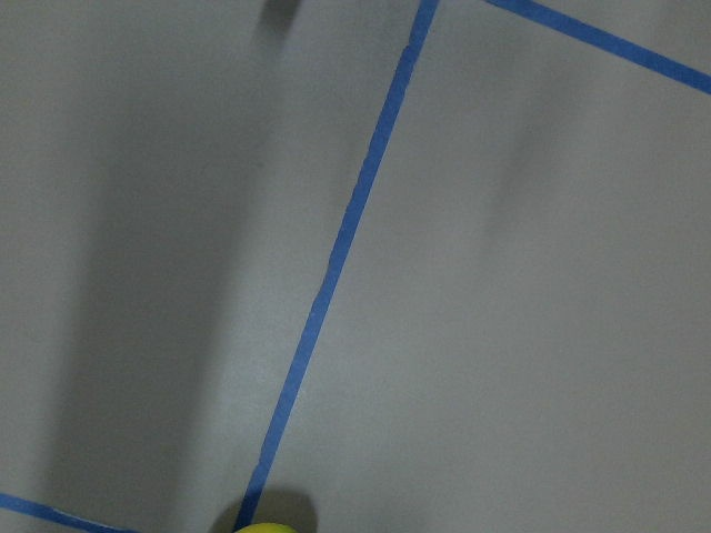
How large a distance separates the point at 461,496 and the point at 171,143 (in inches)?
11.46

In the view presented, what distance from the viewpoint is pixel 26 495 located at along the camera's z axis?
1.075 feet

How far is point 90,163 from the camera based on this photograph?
0.984ft

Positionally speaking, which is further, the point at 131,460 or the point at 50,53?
the point at 131,460

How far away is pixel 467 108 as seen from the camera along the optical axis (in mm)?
306

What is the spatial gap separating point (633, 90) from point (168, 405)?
0.346m

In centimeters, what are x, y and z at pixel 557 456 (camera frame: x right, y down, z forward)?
(13.4, 12.8, 34.2)

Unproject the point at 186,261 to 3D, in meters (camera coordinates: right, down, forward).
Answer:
(-0.103, -0.002, 0.311)

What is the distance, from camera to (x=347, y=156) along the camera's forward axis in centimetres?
30.7

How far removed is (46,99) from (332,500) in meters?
0.302

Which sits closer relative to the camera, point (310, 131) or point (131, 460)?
point (310, 131)

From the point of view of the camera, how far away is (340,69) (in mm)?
299

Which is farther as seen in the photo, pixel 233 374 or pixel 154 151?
pixel 233 374

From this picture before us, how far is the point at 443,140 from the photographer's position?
0.309 m

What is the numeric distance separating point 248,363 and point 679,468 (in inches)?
11.77

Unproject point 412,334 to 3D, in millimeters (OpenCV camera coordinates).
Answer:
(35, 44, 325)

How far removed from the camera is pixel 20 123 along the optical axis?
11.61 inches

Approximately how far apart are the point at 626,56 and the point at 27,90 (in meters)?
0.351

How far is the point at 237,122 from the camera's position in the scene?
301 mm

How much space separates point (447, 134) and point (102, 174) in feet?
0.672

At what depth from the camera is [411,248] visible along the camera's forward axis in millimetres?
317
